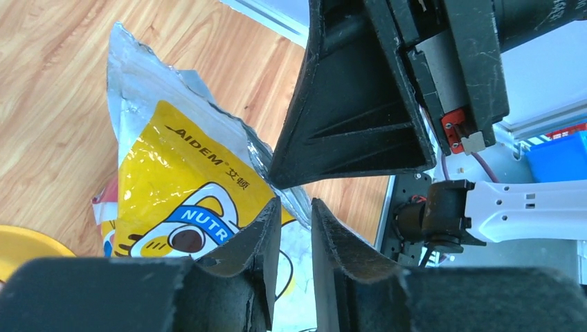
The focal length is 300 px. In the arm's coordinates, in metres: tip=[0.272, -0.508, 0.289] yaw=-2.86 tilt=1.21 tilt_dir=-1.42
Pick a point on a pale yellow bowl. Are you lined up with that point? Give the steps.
Pale yellow bowl: pixel (25, 245)
Where the gripper would land if it went straight down: (228, 237)
Offset right in the picture ≈ -0.210 m
Offset up in the picture ≈ -0.015 m
Picture right, in the arm's axes = (cos(yaw), sin(yaw)) = (cos(-2.86), sin(-2.86)) = (-0.961, -0.278)
Picture up, in the arm's axes = (-sin(yaw), cos(yaw)) = (0.278, -0.961)
Move = offset right × picture right + offset up × picture up = -0.210 × (-0.961, -0.278) + (-0.015) × (0.278, -0.961) = (0.198, 0.073) m
Target = tip + move = (0.272, -0.508) + (0.198, 0.073) = (0.470, -0.435) m
Distance to move = √(0.198² + 0.073²) = 0.211 m
Lined up (within 0.02 m)? 0.211 ≥ 0.02, so no
